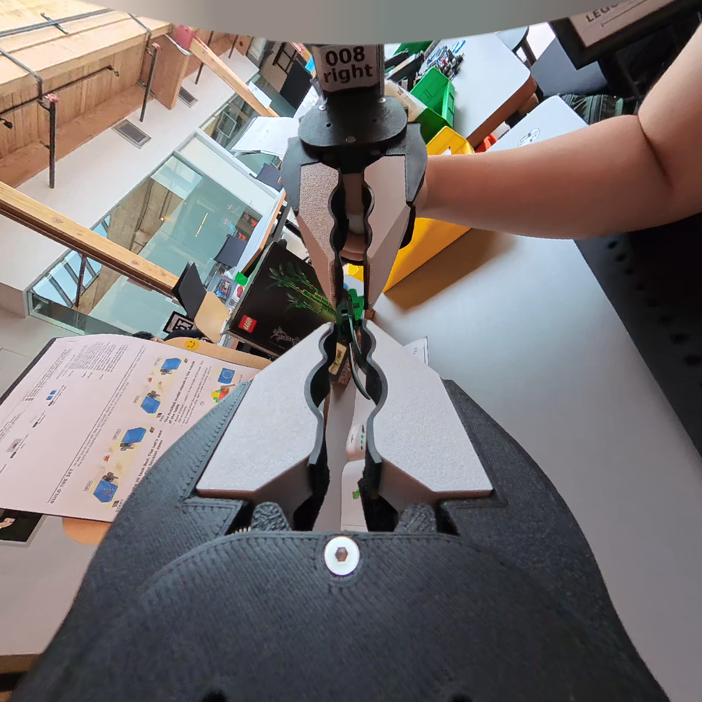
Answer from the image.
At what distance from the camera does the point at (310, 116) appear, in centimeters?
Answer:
Roughly 20.0 cm.
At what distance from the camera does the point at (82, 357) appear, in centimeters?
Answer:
Roughly 51.1 cm.
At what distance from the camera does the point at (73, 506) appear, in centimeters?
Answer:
Roughly 39.6 cm.
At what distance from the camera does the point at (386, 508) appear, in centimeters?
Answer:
Roughly 39.5 cm.
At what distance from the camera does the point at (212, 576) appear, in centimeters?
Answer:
Roughly 4.8 cm.
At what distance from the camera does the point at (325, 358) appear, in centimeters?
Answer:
Roughly 10.6 cm.
